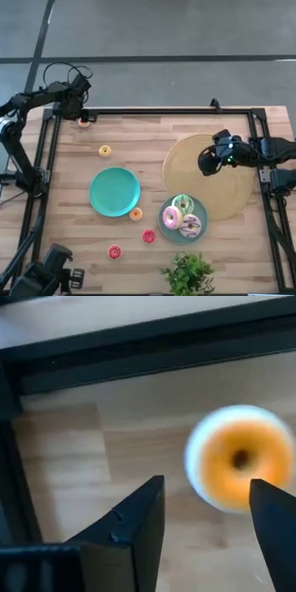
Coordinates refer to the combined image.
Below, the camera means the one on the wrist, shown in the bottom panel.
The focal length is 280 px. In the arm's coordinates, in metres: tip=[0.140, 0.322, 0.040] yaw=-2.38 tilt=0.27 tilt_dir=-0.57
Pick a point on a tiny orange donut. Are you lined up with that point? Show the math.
Tiny orange donut: at (241, 459)
Where the gripper would land: (209, 471)
Gap right in the image: about 0.016 m
Gap up in the image: about 0.005 m
Image right, in the arm's axes = (cos(yaw), sin(yaw)) = (cos(-2.38), sin(-2.38)) = (-0.724, -0.690)
Image up, in the arm's axes = (-sin(yaw), cos(yaw)) = (0.690, -0.724)
Move = gap right * image right + gap up * image up = 0.016 * (-0.724, -0.690) + 0.005 * (0.690, -0.724) = (-0.008, -0.015) m
New position = tip + move = (0.140, 0.322) + (-0.008, -0.015) = (0.132, 0.307) m
Distance to move = sqrt((-0.008)^2 + (-0.015)^2) = 0.017 m
Lined up (within 0.02 m)? 0.017 < 0.02, so yes
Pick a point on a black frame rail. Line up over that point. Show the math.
Black frame rail: at (168, 354)
Where the gripper would land: (209, 471)
Gap right in the image: about -0.023 m
Gap up in the image: about 0.064 m
Image right, in the arm's axes = (cos(yaw), sin(yaw)) = (cos(-2.38), sin(-2.38)) = (-0.724, -0.690)
Image up, in the arm's axes = (-sin(yaw), cos(yaw)) = (0.690, -0.724)
Move = gap right * image right + gap up * image up = -0.023 * (-0.724, -0.690) + 0.064 * (0.690, -0.724) = (0.061, -0.030) m
New position = tip + move = (0.140, 0.322) + (0.061, -0.030) = (0.201, 0.292) m
Distance to move = sqrt(0.061^2 + (-0.030)^2) = 0.068 m
Lined up already (within 0.02 m)? 0.068 >= 0.02, so no
